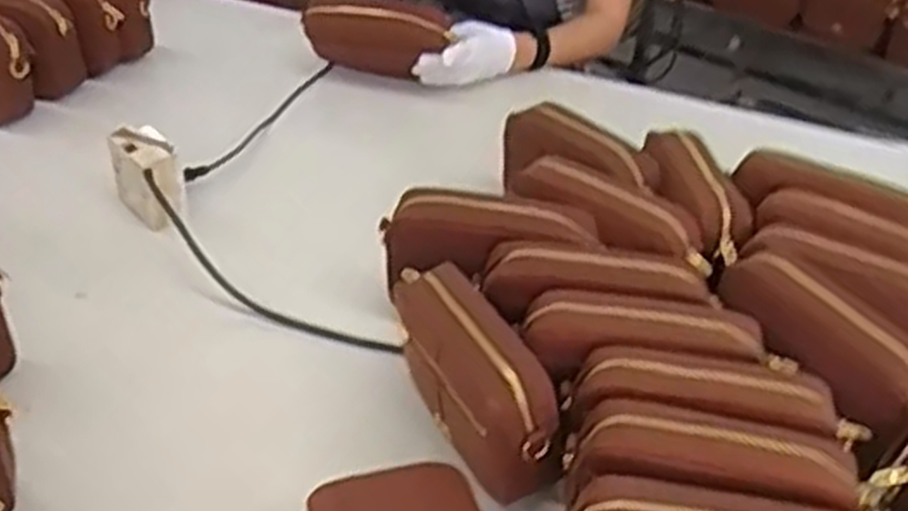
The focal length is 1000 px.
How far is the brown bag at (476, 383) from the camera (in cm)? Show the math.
Edge pixels: (404, 273), (549, 484)
Actual span ≈ 20.8 cm
Span in pixels = √((549 − 404)² + (484 − 273)²) = 256 px
Distance = focal length × actual span ÷ span in pixels = 1000 × 20.8 ÷ 256 = 81.2 cm
